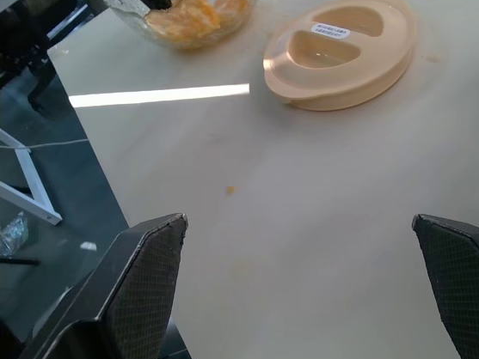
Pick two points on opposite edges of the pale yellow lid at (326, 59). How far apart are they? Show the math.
Real size ≈ 12.5 cm
Endpoints: (266, 79), (414, 30)
Size in pixels = √((414 - 266)² + (79 - 30)²) = 156 px
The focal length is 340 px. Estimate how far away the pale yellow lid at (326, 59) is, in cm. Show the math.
Depth = focal length · real size / size in pixels = 340 · 12.5 / 156 = 27.2 cm
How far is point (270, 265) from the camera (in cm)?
21.3
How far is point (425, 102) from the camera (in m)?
0.24
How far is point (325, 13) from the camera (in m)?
0.31
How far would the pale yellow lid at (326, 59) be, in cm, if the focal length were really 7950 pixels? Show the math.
Depth = focal length · real size / size in pixels = 7950 · 12.5 / 156 = 637.0 cm
